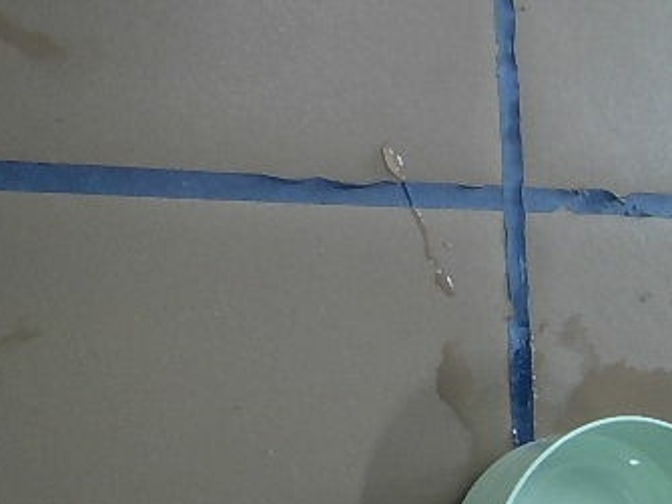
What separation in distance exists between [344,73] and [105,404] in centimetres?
14.9

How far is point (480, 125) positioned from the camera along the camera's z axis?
1.229 ft

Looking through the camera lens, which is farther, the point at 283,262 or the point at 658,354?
the point at 658,354

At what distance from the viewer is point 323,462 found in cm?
33.0

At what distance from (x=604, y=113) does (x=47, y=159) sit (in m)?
0.229

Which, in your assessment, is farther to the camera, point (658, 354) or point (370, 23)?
point (658, 354)

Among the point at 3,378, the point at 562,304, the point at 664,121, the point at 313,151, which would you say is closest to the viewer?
the point at 3,378

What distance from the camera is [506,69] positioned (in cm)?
38.3

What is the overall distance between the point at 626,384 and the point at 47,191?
0.794ft

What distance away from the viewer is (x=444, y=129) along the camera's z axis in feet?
1.206

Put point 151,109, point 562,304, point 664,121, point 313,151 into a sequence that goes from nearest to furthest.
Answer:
1. point 151,109
2. point 313,151
3. point 562,304
4. point 664,121

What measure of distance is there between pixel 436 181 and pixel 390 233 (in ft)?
0.095

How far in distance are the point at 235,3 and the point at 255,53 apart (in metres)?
0.019

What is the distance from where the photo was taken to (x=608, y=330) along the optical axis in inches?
15.29

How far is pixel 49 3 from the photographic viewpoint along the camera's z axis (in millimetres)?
310

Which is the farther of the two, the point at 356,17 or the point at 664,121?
the point at 664,121

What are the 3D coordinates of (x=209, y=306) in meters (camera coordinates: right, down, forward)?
(-0.044, 0.019, 0.320)

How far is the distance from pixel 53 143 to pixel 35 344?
0.217 feet

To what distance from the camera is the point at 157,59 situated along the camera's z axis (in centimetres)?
32.3

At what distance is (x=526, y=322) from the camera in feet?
1.223

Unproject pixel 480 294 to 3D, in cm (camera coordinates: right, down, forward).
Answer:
(5.5, 1.7, 36.6)

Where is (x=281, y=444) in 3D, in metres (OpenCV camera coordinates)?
(-0.019, 0.068, 0.324)

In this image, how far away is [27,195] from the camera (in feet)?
0.979
